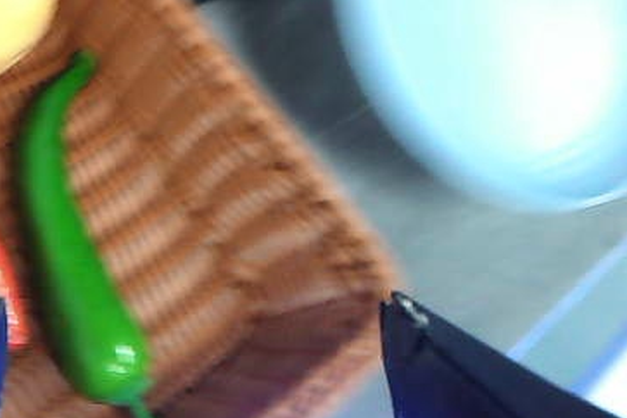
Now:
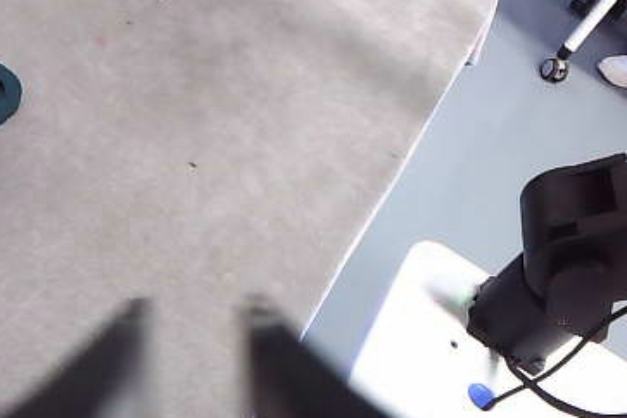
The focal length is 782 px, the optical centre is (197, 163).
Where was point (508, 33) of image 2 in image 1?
out of view
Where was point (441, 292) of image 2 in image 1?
out of view
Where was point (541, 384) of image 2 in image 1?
out of view
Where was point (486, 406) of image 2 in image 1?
out of view
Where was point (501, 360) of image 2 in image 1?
out of view
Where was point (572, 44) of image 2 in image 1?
out of view
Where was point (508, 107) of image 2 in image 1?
out of view
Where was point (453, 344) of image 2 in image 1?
out of view
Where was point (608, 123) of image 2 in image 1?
out of view
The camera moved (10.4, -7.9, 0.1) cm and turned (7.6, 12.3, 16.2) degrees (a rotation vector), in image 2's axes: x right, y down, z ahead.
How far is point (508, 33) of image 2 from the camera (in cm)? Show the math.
Same point in image 1: out of view, so can't triangulate
Depth: about 243.6 cm
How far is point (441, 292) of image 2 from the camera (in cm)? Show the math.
Same point in image 1: out of view, so can't triangulate
Depth: about 56.5 cm
